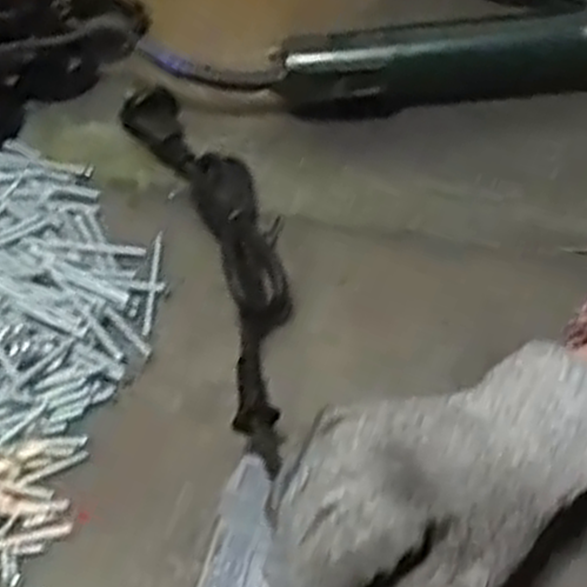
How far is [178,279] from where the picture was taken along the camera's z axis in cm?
47.7

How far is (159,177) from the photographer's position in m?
0.52

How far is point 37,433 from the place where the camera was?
1.411ft

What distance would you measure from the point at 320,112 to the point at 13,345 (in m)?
0.21

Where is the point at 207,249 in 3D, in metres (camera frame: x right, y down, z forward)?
(-0.044, -0.022, 0.486)

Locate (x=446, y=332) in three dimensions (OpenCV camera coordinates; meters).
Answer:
(0.073, 0.019, 0.448)

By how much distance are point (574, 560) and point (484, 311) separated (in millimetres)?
126

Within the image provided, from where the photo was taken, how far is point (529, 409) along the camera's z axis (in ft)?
1.11

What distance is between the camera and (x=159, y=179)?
1.693 feet

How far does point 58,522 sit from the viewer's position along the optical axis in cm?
40.9

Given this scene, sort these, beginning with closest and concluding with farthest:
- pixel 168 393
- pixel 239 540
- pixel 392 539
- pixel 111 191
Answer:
pixel 392 539 < pixel 239 540 < pixel 168 393 < pixel 111 191

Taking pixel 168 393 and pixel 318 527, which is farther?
pixel 168 393

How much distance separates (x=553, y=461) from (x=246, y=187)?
0.768 feet

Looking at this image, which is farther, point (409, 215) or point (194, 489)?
point (409, 215)

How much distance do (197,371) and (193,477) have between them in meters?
0.05

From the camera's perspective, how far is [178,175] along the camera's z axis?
1.682ft

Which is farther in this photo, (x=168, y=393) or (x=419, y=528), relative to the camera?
(x=168, y=393)

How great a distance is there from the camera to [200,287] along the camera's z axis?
0.47 m

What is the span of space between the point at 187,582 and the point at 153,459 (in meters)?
0.06

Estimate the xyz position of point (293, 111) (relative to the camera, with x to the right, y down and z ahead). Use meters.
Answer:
(0.000, -0.104, 0.536)

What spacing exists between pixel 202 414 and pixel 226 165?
13.8 cm

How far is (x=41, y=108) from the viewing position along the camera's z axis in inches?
22.31

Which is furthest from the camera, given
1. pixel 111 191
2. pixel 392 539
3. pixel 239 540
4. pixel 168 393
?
pixel 111 191
